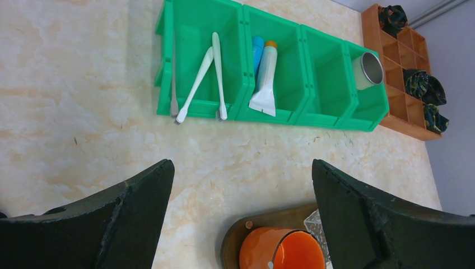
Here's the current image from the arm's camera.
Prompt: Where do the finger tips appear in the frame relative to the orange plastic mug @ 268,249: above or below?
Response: above

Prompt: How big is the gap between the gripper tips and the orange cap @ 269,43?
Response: 370 mm

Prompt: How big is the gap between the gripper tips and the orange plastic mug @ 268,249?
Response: 185 mm

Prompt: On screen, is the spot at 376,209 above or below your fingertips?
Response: below

